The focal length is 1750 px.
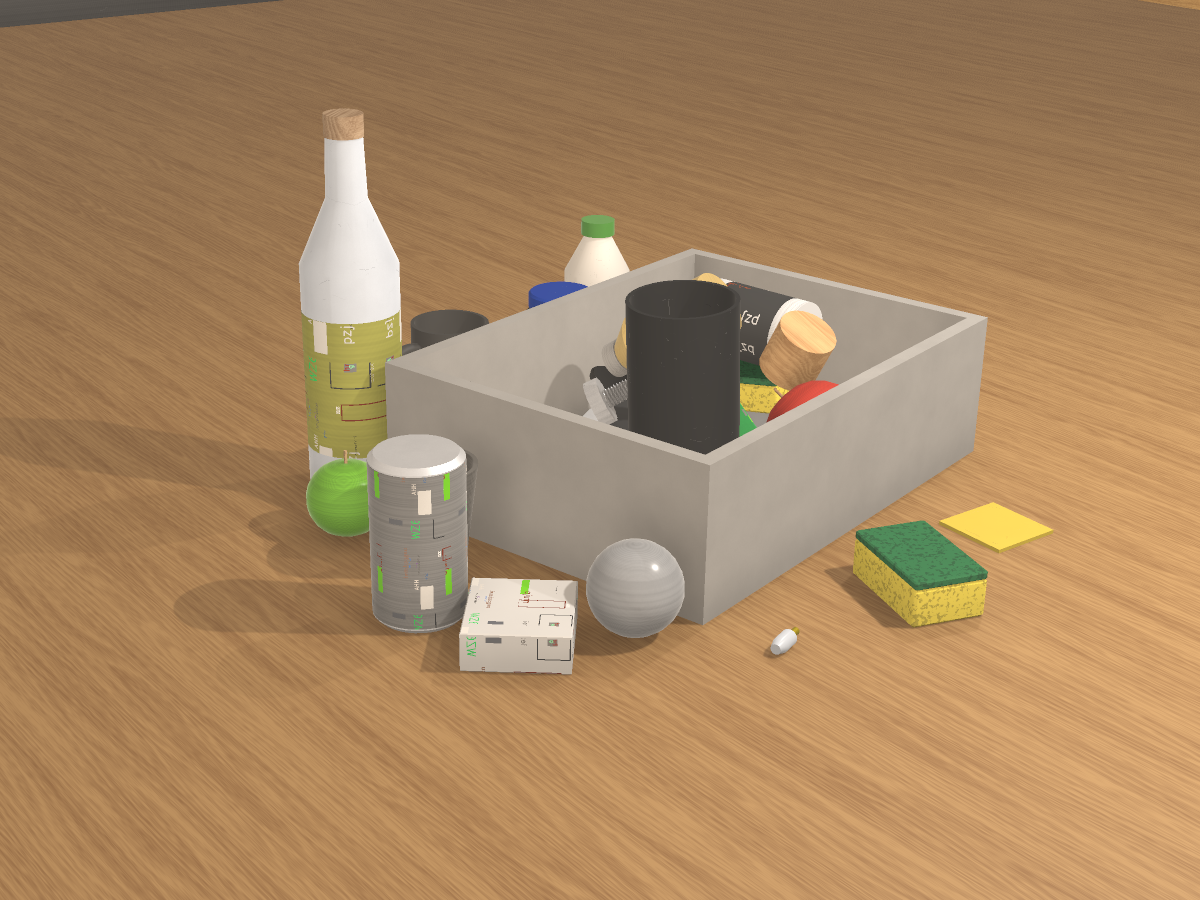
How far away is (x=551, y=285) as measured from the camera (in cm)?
154.5

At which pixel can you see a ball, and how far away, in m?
(635, 588), 1.149 m

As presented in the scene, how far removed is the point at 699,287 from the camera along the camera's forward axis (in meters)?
1.31

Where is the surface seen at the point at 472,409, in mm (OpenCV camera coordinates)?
(-93, -30, 1283)

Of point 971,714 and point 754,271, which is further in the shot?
point 754,271

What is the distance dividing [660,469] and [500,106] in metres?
1.65

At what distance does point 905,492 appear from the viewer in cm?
140.9

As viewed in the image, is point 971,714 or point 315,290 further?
point 315,290

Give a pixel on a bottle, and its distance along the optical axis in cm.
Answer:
[347, 305], 131.0 cm

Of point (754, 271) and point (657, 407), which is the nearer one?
point (657, 407)

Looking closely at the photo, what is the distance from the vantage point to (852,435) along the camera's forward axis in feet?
4.30

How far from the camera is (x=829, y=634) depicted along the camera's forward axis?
119.6 centimetres

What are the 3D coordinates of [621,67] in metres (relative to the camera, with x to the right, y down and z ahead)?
(0.037, -0.663, 3.038)

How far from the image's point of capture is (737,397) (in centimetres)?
129.2

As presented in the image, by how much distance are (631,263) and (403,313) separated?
0.992 feet

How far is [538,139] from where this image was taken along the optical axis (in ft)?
8.30

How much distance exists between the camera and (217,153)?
242.2 centimetres

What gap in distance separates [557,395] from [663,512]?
0.32 meters

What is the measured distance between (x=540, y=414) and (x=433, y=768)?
0.30m
